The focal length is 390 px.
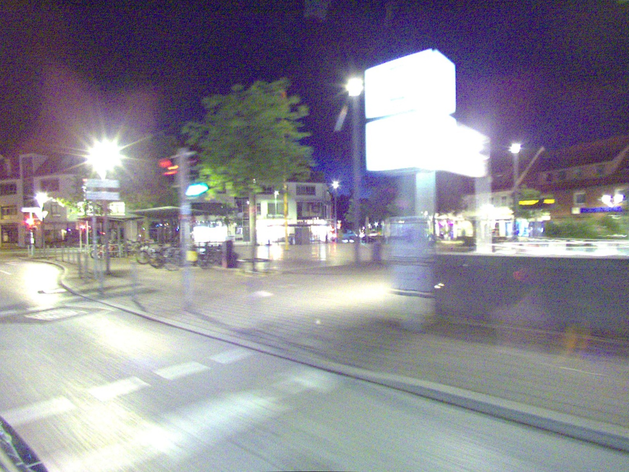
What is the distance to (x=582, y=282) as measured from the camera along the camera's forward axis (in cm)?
511

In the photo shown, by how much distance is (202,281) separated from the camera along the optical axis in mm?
12537

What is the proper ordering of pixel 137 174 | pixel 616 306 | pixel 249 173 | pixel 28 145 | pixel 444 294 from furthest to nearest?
pixel 28 145
pixel 137 174
pixel 249 173
pixel 444 294
pixel 616 306

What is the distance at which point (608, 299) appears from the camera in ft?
16.1

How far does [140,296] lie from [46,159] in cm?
6188

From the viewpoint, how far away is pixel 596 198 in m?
38.7

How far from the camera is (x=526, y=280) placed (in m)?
5.47

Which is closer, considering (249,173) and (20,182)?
(249,173)

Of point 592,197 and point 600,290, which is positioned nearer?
point 600,290

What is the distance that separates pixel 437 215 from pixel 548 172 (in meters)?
12.9

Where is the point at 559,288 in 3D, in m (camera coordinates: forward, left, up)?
(5.22, -3.25, -0.68)

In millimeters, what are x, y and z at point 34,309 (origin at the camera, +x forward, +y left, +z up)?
(8544, 6120, -1552)

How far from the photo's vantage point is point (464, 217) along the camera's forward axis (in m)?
56.3

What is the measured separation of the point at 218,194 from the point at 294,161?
5284 centimetres

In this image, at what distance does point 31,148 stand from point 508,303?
254ft

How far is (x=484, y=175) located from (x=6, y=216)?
2858 inches

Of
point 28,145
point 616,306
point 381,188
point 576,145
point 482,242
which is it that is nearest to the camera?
point 616,306

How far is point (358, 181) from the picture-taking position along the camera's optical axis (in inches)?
691

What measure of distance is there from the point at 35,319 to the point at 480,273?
26.3 ft

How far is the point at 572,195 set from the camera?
4100cm

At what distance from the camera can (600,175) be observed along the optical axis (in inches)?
1531

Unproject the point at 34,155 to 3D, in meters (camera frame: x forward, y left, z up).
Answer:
(57.10, 40.88, 11.47)

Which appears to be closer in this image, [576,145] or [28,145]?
[576,145]
